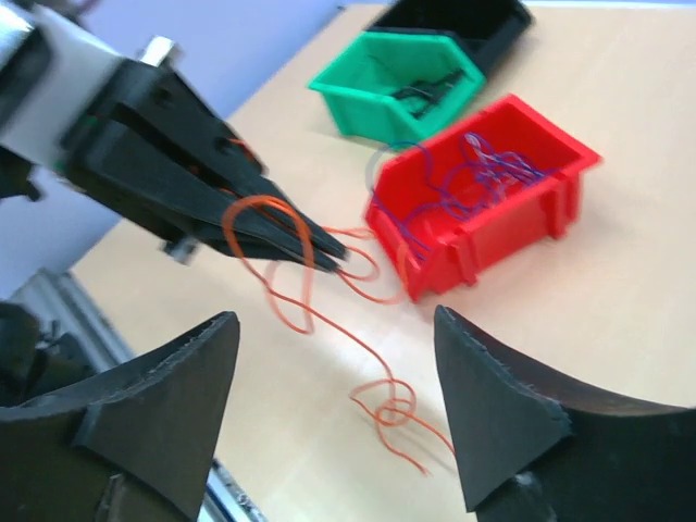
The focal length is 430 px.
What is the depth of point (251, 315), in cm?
46.1
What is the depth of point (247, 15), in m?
0.75
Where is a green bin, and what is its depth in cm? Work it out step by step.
Location: (359, 103)
Edge pixels: (341, 132), (451, 40)
Apparent size = sqrt((451 - 341)^2 + (132 - 40)^2) = 143 px
True size ≈ 17.4 cm
Distance = focal length * true size / apparent size = 430 * 17.4 / 143 = 52.3 cm
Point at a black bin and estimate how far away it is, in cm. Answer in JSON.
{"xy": [484, 26], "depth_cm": 59.7}
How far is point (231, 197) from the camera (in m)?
0.20
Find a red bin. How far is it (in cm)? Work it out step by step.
Location: (438, 250)
Edge pixels: (383, 248), (579, 141)
Apparent size = sqrt((579 - 383)^2 + (248 - 141)^2) = 223 px
True size ≈ 18.5 cm
Distance = focal length * true size / apparent size = 430 * 18.5 / 223 = 35.7 cm
